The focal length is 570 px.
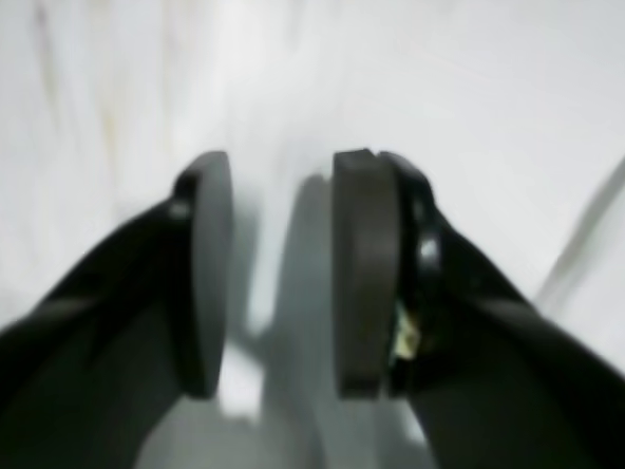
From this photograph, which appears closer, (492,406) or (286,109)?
(492,406)

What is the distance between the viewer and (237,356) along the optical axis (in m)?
0.191

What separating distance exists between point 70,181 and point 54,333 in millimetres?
161

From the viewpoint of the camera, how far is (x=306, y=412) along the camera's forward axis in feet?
0.598

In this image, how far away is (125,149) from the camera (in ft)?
0.706

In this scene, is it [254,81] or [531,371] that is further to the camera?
[254,81]

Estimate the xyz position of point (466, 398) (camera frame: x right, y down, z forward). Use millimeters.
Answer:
(21, 23, 81)

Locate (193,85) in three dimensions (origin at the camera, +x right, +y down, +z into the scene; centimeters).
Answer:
(-4.6, -5.7, 21.9)

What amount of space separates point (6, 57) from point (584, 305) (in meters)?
0.235

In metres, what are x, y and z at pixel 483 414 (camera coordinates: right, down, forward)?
(0.022, 0.024, 0.077)

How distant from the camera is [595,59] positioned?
0.205 meters

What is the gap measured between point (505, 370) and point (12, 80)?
0.226m

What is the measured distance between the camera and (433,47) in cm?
21.3

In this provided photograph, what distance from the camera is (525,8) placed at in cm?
21.3

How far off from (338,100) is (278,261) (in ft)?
0.209

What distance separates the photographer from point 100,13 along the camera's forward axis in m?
0.230

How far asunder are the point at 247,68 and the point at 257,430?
0.131 meters

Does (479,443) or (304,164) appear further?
(304,164)

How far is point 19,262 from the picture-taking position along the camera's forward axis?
0.208 metres

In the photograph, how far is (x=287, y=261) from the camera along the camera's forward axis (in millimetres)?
198

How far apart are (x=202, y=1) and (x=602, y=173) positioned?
6.38 inches
